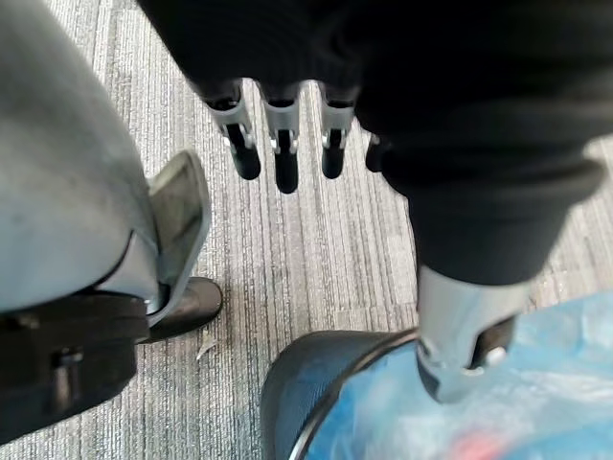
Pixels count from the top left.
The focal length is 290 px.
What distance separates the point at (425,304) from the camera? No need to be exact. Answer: 69mm
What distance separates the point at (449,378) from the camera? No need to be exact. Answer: 80mm
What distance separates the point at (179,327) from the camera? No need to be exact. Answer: 346mm
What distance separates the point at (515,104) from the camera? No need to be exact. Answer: 40mm
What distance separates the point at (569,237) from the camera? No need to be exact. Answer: 548mm
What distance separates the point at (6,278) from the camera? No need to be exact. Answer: 64mm
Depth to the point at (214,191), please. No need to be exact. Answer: 411mm
